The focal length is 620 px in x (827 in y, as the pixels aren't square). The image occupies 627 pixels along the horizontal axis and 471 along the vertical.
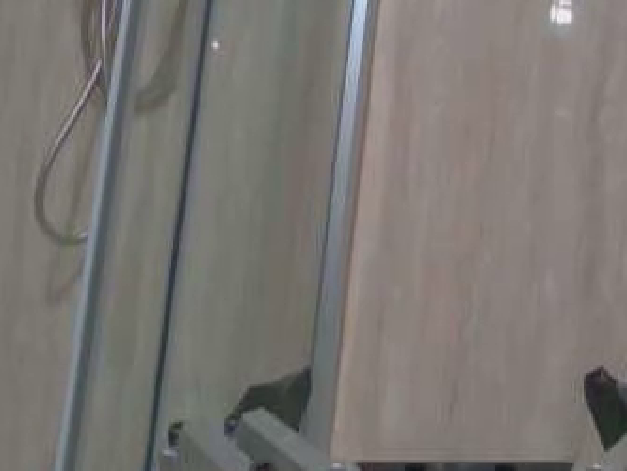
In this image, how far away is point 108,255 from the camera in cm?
57.8

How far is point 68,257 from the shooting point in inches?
45.86

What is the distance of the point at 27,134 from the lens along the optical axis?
1211 millimetres

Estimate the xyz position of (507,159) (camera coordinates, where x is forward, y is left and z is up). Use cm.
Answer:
(88.2, -29.0, 8.6)

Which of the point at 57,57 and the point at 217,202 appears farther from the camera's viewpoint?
the point at 57,57

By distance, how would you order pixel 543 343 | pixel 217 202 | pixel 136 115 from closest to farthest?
1. pixel 136 115
2. pixel 217 202
3. pixel 543 343

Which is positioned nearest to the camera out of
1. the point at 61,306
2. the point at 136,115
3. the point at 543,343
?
the point at 136,115

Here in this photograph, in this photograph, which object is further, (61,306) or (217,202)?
(61,306)

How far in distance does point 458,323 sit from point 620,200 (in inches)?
10.63

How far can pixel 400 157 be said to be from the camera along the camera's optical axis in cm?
95.3

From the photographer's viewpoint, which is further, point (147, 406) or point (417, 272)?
point (417, 272)

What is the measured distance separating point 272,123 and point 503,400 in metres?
0.431

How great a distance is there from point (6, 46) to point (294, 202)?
2.303 ft

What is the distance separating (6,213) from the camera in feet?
3.995

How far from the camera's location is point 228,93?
0.661m

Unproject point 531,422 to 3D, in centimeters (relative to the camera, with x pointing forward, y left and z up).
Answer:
(82.1, -30.3, -19.8)

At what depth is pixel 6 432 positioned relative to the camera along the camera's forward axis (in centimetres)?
119.4

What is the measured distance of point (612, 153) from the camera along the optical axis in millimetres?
819

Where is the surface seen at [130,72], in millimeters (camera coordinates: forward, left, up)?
(562, 156, 107)

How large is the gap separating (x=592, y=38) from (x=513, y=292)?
0.307m

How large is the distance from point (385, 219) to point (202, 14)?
43.5cm

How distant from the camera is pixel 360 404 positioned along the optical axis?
931 mm

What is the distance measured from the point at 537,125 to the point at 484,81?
0.096 m
